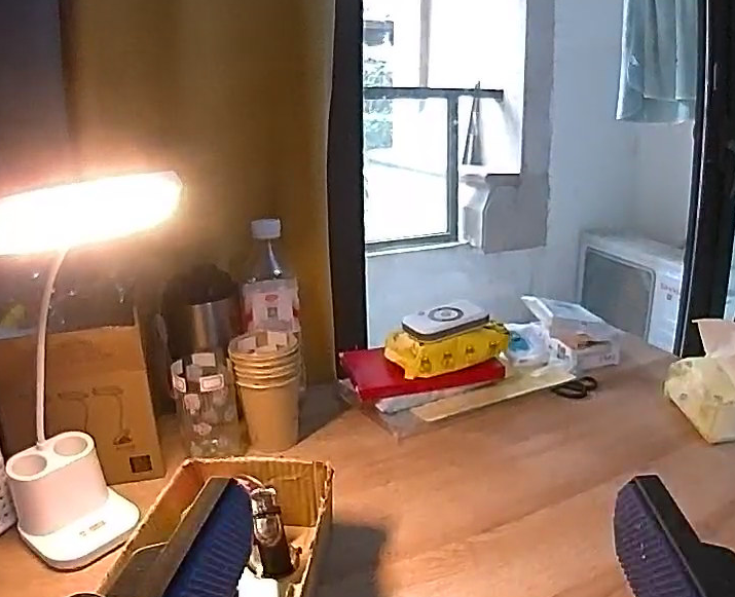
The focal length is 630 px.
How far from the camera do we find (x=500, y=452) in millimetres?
623

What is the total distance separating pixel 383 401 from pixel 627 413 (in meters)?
0.281

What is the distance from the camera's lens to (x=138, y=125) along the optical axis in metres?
0.622

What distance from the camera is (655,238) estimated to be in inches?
101.73

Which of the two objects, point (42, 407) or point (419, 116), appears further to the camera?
point (419, 116)

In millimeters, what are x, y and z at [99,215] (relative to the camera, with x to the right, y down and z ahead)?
(-185, -57, 408)

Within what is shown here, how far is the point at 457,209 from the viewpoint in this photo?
2.657 m

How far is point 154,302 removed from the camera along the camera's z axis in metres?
0.682

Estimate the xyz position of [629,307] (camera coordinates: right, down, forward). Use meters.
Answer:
(1.074, 0.035, 2.455)

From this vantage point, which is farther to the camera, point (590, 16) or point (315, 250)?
point (590, 16)

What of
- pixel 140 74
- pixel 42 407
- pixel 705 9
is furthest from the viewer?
pixel 705 9

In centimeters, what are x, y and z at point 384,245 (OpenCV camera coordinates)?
(7.1, -22.1, 262.0)

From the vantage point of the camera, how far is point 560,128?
2513 millimetres

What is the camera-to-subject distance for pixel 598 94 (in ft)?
8.200

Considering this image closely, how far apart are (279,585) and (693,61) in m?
1.967

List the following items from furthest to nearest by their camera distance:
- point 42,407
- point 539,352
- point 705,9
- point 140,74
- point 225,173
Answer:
point 705,9, point 539,352, point 225,173, point 140,74, point 42,407

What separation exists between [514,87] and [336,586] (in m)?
2.349

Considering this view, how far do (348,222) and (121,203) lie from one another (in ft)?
1.518

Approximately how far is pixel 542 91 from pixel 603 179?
500mm

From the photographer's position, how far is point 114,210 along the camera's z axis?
0.417 metres

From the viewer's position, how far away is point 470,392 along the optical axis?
740mm

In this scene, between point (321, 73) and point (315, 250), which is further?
point (315, 250)

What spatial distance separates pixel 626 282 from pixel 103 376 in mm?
2316
